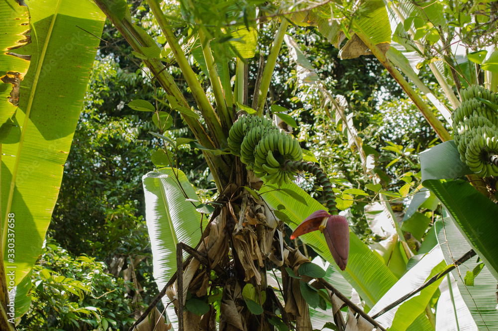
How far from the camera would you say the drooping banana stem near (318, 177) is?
About 187.7 centimeters.

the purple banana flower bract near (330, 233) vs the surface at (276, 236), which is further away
The surface at (276, 236).

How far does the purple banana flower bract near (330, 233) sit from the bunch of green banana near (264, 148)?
About 53.1 centimeters.

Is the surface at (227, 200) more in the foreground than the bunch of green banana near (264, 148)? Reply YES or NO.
NO.

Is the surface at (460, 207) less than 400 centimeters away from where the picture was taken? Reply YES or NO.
YES.

